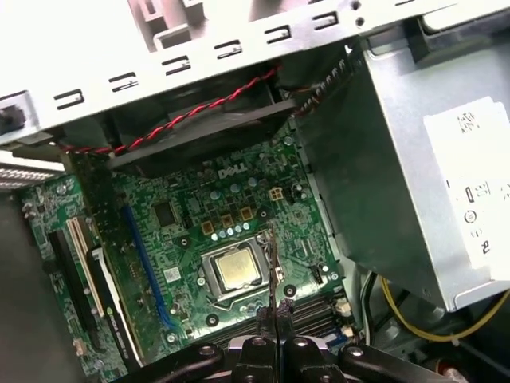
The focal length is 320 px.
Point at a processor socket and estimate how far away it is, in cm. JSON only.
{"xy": [236, 269], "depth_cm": 28.0}
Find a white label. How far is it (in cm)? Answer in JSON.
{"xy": [470, 135], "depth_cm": 15.4}
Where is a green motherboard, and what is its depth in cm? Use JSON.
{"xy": [204, 221], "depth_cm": 28.3}
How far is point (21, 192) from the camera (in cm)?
26.9
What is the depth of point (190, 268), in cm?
28.2
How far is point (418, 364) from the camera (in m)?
0.30
